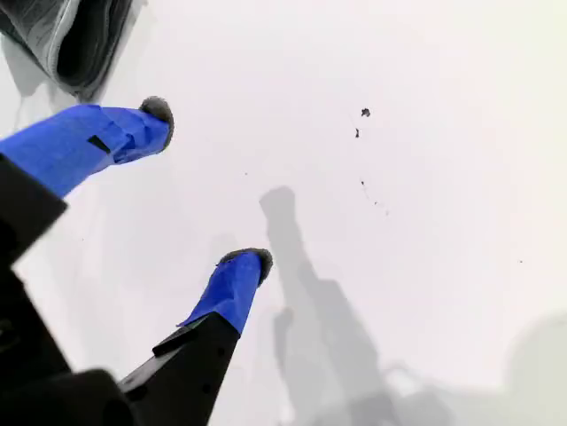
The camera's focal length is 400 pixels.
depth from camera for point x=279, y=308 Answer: 182 millimetres
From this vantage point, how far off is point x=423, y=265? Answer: 152 millimetres
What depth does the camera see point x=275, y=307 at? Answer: 183 millimetres
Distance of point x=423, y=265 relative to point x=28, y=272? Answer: 269 millimetres
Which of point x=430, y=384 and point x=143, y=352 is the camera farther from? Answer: point x=143, y=352
